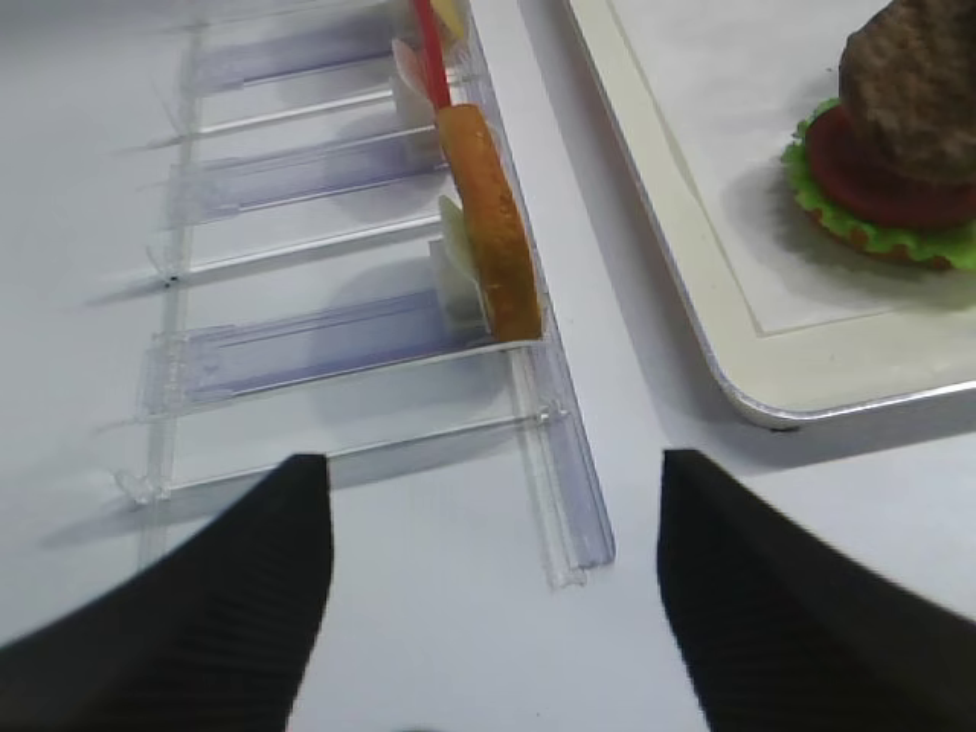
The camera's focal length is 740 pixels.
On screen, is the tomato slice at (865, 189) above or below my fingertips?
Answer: Above.
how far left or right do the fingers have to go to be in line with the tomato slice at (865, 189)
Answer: Right: 17.6 centimetres.
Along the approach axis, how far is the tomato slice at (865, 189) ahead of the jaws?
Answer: ~24.5 centimetres.
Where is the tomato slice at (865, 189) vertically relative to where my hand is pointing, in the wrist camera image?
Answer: Up: 0.4 centimetres.
